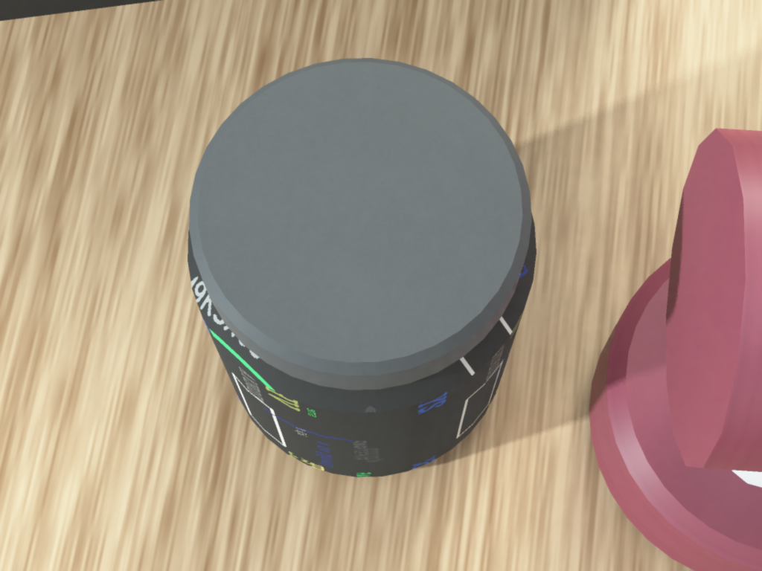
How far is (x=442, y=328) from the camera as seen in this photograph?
0.242 meters

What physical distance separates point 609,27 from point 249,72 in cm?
10.5

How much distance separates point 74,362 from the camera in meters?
0.341

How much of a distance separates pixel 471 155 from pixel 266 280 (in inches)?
1.87

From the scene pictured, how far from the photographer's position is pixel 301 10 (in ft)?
1.232

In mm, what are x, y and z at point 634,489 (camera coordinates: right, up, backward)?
(60, -48, -304)

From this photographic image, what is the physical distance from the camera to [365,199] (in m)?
0.251

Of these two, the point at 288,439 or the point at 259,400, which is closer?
the point at 259,400

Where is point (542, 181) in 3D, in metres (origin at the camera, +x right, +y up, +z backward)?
(0.045, 0.029, -0.358)

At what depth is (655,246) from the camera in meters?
0.351

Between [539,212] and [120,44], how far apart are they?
13.0 cm

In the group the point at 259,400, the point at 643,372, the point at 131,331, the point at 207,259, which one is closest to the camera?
the point at 207,259

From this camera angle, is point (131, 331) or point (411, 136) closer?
point (411, 136)

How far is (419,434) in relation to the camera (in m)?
0.288

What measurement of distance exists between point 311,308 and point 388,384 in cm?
2.2

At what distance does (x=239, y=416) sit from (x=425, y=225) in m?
0.108

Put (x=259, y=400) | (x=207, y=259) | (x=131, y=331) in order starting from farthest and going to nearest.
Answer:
(x=131, y=331) → (x=259, y=400) → (x=207, y=259)

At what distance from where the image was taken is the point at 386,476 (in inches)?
13.03

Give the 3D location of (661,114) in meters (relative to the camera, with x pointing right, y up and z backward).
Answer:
(0.080, 0.048, -0.364)

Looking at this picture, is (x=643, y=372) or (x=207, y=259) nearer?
(x=207, y=259)

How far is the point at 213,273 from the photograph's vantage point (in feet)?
0.808

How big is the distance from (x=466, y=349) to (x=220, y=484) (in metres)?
0.106

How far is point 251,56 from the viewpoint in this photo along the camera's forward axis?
1.216 feet
